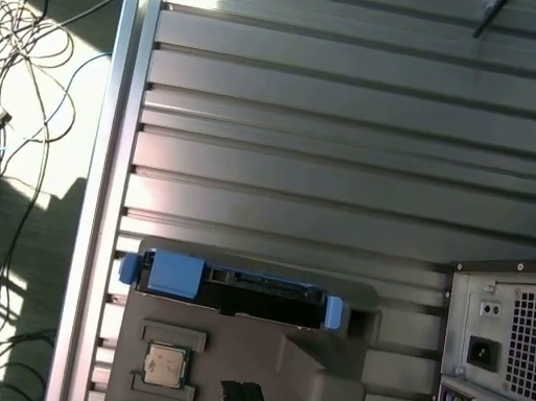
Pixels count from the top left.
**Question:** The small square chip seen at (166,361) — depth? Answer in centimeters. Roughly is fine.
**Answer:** 35

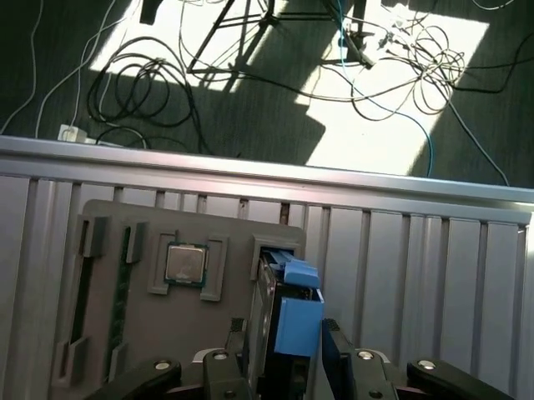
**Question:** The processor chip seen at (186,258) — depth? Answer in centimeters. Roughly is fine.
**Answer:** 29

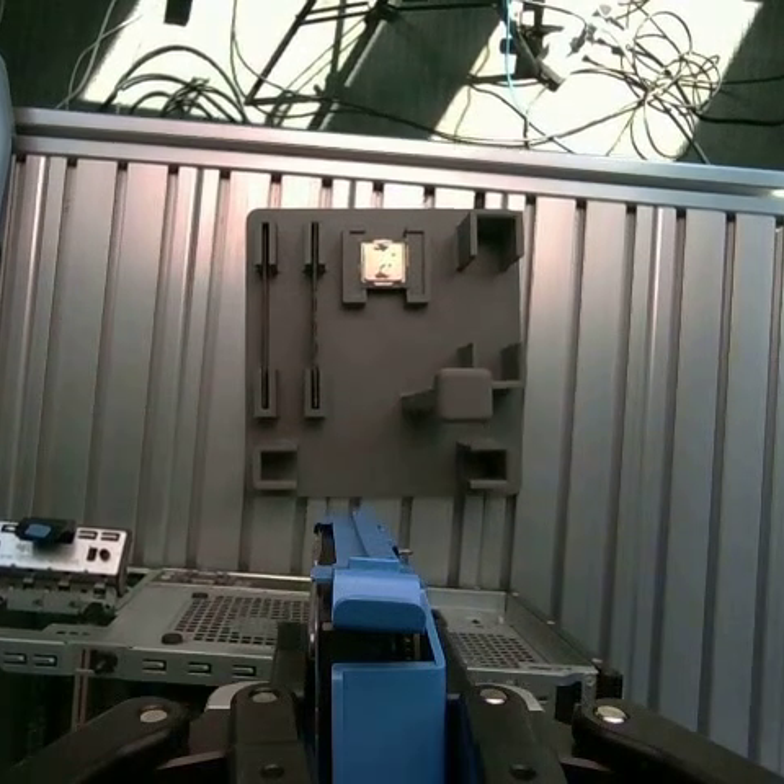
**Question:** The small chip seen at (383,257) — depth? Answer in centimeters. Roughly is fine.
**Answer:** 48

